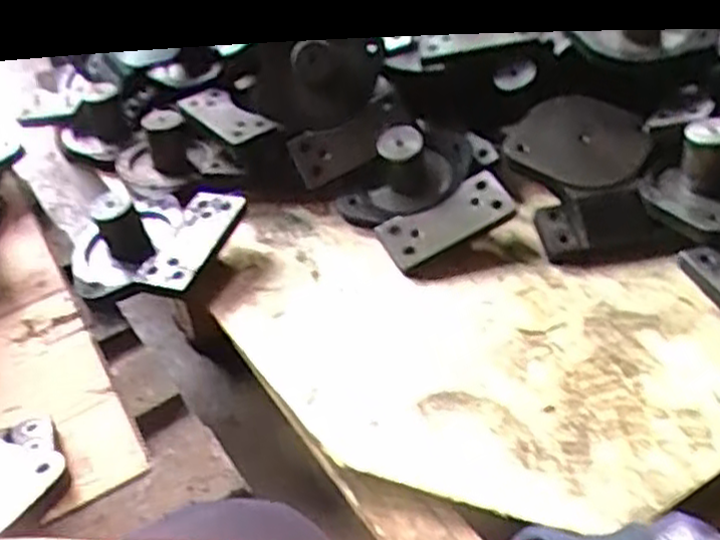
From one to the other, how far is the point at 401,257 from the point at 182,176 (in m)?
0.243

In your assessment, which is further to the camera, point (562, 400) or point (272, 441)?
point (272, 441)

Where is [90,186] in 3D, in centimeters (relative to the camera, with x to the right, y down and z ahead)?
(-35.9, -11.2, 101.4)

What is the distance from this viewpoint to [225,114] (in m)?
0.790

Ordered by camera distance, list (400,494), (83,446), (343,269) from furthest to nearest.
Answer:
(343,269), (83,446), (400,494)

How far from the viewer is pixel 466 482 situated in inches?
24.60

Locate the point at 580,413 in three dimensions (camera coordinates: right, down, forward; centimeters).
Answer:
(18.6, 12.0, 66.3)

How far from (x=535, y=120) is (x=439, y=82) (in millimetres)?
110

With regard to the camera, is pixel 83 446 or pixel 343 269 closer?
pixel 83 446

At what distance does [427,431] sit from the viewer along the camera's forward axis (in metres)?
0.657

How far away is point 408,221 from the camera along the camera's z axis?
77.6cm

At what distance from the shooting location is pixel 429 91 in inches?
32.97

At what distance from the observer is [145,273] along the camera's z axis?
2.407ft

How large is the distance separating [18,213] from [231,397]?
1.046 ft

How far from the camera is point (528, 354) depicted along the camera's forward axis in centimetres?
70.7

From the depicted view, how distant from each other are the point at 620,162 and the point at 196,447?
50.5 cm

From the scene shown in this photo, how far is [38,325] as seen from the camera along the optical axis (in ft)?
2.510

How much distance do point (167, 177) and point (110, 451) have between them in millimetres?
286

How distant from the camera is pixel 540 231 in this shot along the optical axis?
2.590 feet

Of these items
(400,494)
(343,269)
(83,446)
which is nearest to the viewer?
(400,494)

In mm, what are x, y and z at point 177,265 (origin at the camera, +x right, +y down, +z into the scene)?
(-175, -4, 731)

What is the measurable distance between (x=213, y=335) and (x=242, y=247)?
13.9cm
